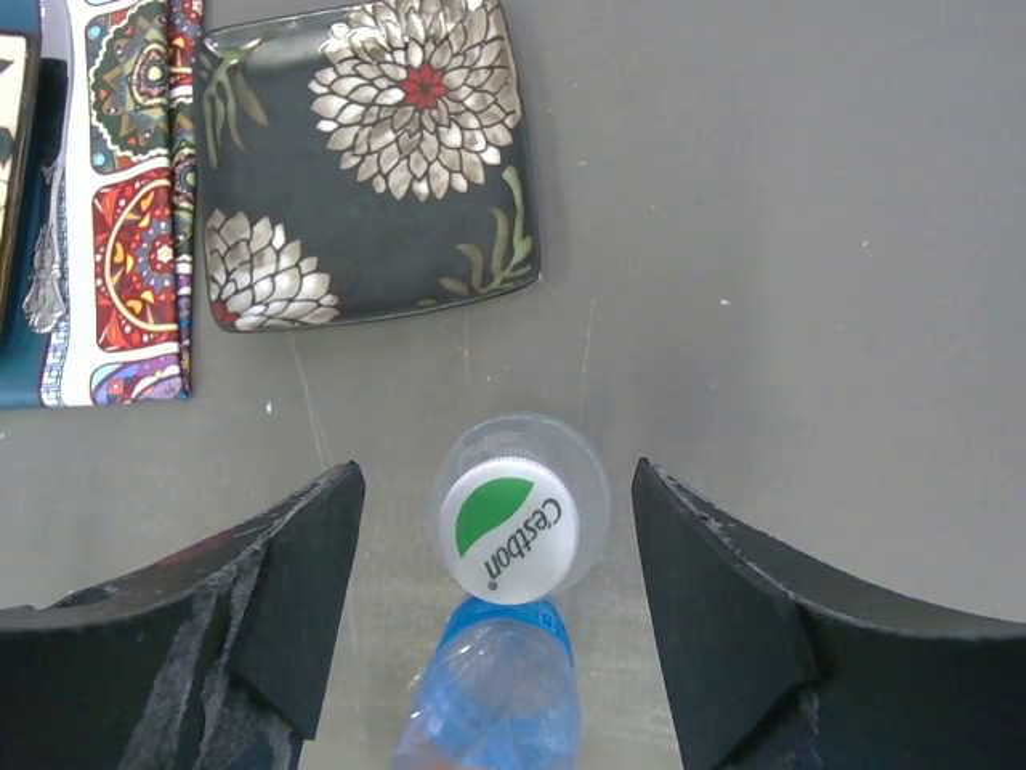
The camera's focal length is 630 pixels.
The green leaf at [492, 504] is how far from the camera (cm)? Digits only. 13.6
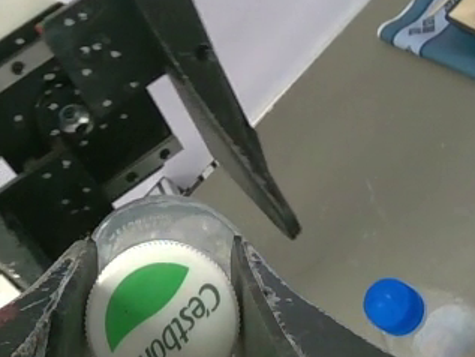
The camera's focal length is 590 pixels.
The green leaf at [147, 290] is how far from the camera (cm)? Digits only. 12.7
